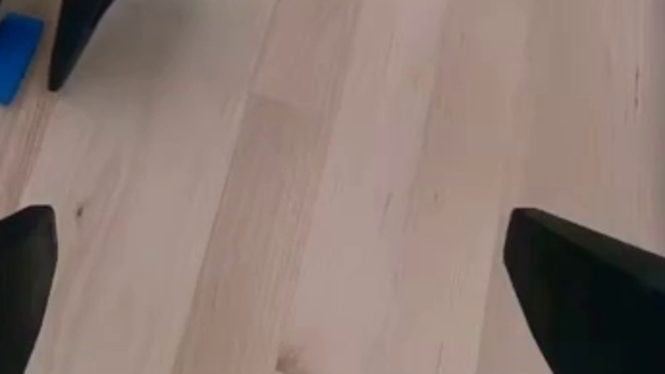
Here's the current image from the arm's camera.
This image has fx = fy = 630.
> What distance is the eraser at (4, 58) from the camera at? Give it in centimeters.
Roughly 29.4 cm
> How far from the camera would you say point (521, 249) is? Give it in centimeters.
Roughly 11.1 cm
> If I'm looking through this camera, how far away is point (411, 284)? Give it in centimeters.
Roughly 32.8 cm
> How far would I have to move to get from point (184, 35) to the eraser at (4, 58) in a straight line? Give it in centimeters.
Roughly 9.5 cm
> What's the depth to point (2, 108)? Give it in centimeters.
Roughly 29.4 cm
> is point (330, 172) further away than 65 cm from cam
No
